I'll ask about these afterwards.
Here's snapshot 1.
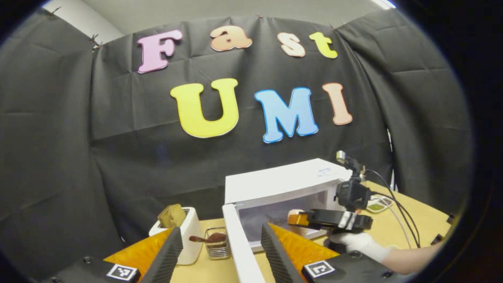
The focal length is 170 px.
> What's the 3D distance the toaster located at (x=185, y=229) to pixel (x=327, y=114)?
42.1 inches
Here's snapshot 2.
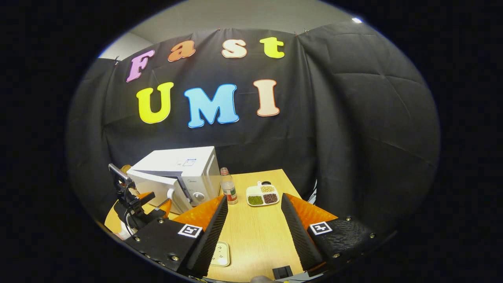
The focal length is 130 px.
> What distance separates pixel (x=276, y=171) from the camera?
31.6 inches
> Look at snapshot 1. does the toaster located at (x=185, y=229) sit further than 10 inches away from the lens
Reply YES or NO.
YES
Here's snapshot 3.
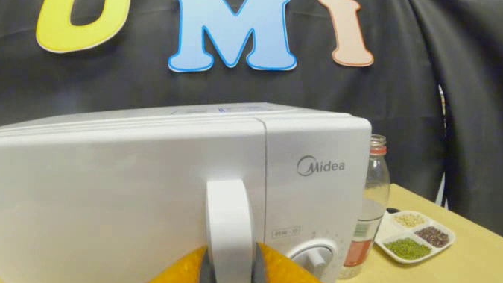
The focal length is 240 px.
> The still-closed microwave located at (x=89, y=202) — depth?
4.8 inches
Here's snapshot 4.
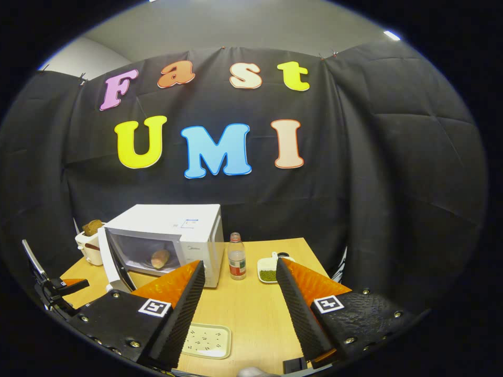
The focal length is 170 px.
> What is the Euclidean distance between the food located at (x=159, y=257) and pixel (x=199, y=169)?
20.4 inches
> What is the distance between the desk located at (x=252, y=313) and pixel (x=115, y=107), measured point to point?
52.1 inches
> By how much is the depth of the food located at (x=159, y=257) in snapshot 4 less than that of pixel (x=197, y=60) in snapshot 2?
6.1 inches
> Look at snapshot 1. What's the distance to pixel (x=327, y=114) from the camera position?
41.5 inches
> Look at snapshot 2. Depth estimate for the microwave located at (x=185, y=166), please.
17.3 inches
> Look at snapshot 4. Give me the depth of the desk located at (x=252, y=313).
14.2 inches
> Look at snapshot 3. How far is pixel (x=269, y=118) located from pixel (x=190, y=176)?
2.5 inches
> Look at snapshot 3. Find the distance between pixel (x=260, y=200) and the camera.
5.8 inches
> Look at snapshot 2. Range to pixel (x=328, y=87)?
23.8 inches
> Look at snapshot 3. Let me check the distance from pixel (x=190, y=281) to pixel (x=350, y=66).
32.6 inches
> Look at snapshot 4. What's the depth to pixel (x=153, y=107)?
28.3 inches
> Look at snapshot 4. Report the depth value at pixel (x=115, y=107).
25.6 inches
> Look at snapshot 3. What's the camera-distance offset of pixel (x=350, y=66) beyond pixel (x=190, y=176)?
23.6 inches
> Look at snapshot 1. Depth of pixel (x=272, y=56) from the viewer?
38.8 inches
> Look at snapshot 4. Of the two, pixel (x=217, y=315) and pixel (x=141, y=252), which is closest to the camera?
pixel (x=217, y=315)
